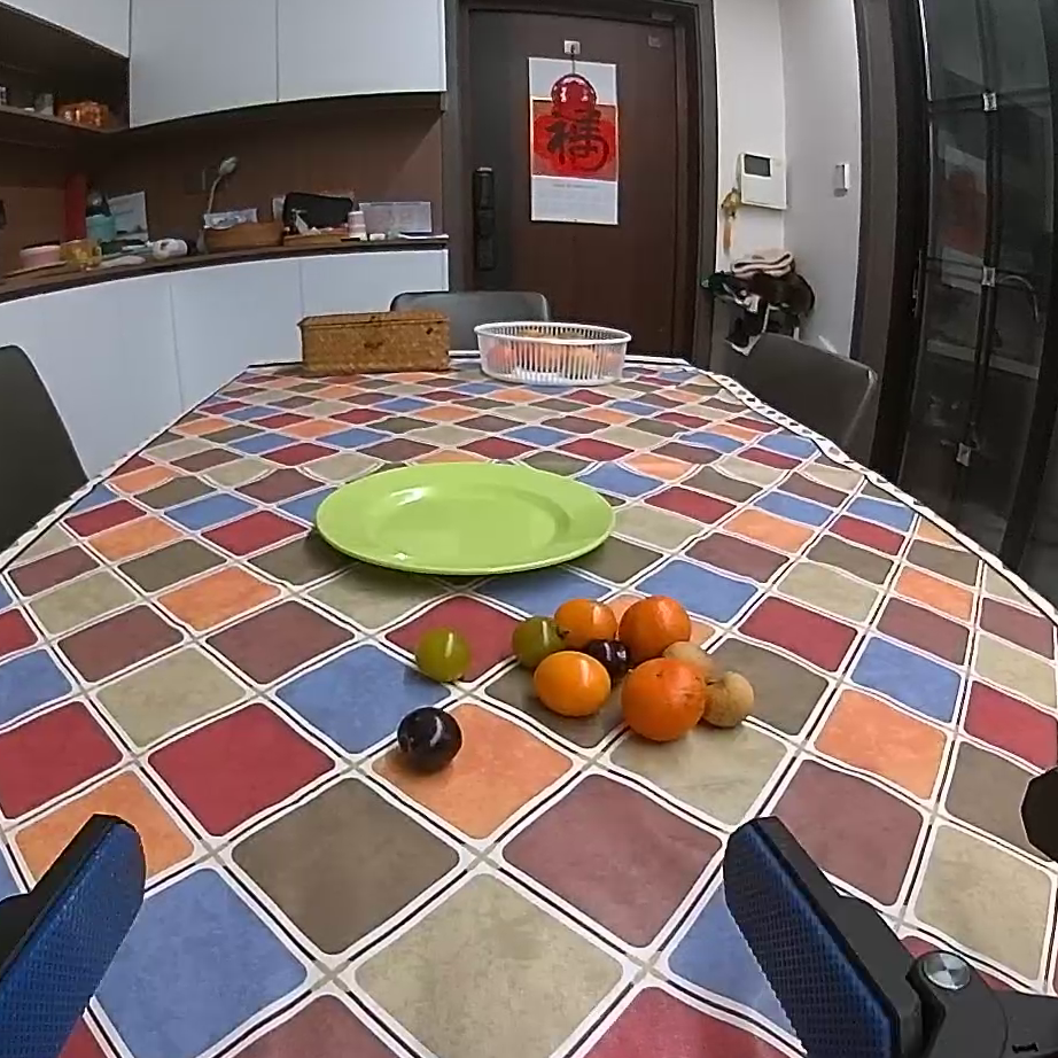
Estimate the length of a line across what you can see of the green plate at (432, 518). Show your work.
Actual span ≈ 21.8 cm
Edges: (316, 518), (612, 518)
Span in pixels = 612 − 316 = 296 px
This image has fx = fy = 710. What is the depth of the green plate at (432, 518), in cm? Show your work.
Distance = focal length × actual span ÷ span in pixels = 710 × 21.8 ÷ 296 = 52.3 cm
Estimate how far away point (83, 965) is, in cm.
8.3
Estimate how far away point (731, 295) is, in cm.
209.9
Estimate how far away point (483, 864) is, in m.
0.257
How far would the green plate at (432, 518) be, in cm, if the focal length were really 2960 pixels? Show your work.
Distance = focal length × actual span ÷ span in pixels = 2960 × 21.8 ÷ 296 = 218.0 cm
